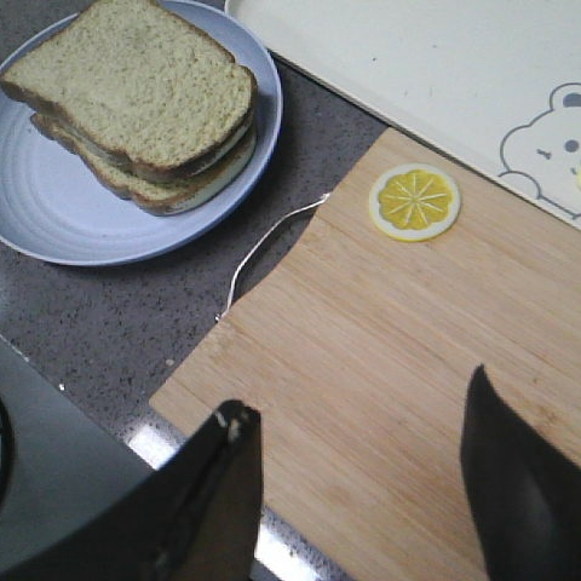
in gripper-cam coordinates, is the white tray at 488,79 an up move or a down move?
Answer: up
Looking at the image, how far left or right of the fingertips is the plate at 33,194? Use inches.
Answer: left 9.0 inches
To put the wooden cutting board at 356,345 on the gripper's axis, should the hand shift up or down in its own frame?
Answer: down
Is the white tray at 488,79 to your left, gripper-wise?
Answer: no
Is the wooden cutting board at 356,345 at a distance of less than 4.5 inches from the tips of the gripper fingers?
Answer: no
